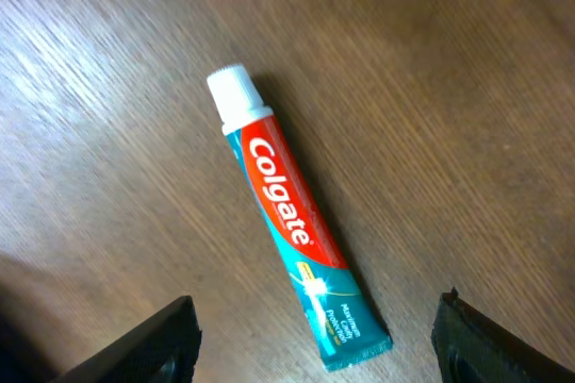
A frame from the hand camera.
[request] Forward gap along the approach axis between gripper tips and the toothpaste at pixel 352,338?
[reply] It's 43 millimetres.
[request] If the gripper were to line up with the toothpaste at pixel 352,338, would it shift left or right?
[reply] The toothpaste at pixel 352,338? right.
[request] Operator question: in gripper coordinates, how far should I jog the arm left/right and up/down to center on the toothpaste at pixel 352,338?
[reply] Go 16 millimetres right and 59 millimetres down.
